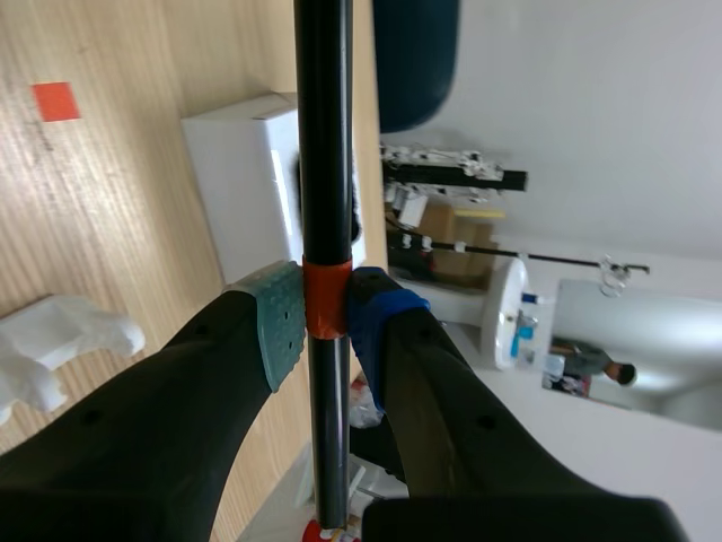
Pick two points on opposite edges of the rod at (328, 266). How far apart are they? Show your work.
Real size ≈ 1.2 cm
Edges: (302, 266), (351, 266)
Size in pixels = 351 - 302 = 49 px
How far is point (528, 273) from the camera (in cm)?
250.5
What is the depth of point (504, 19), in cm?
138.0
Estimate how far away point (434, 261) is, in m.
2.583
